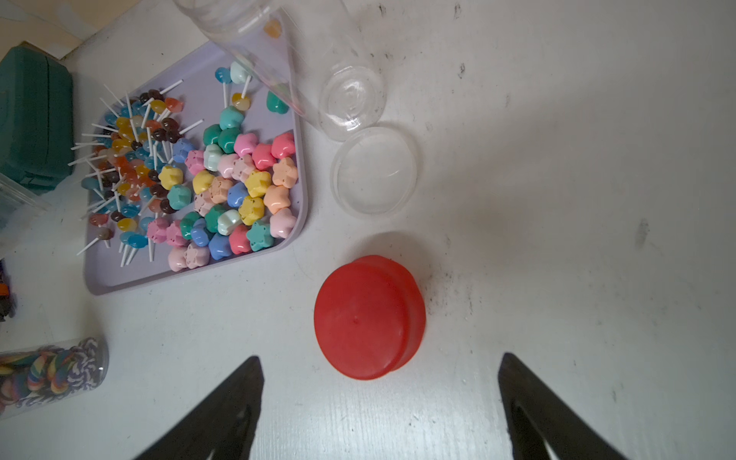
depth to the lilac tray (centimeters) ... 28
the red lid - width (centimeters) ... 7
